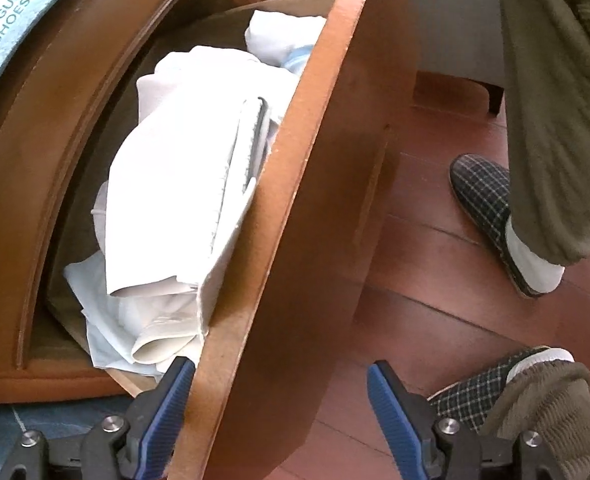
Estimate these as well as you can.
Q: Compute the norm of the vector from the point at <465, 78> to the point at <232, 273>. Answer in centimeters.
A: About 48.2 cm, straight-line.
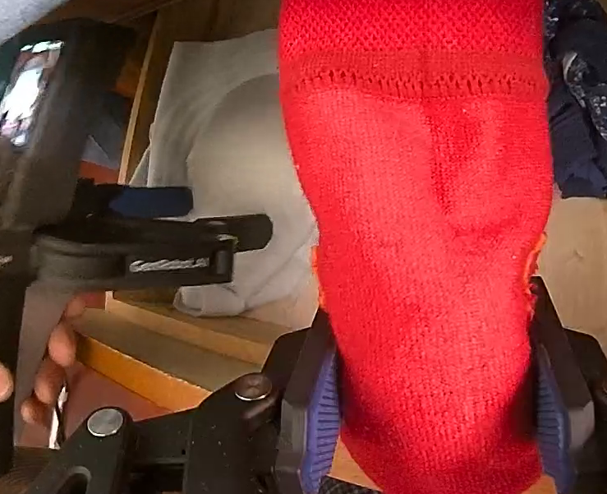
Q: Compute the norm of the vector from the point at <567, 348> to the point at <365, 180>. Answer in centimeters.
A: About 4.9 cm, straight-line.
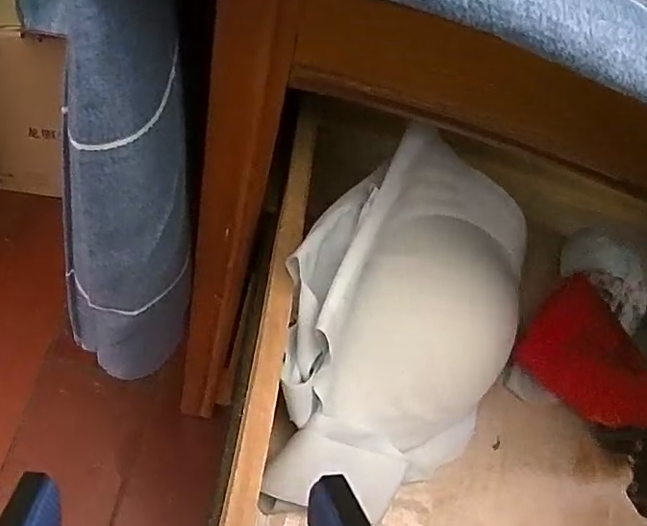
Q: Compute the norm of the vector from the point at <216, 398> to the point at <61, 473>. Answer in centimeters.
A: About 15.6 cm, straight-line.
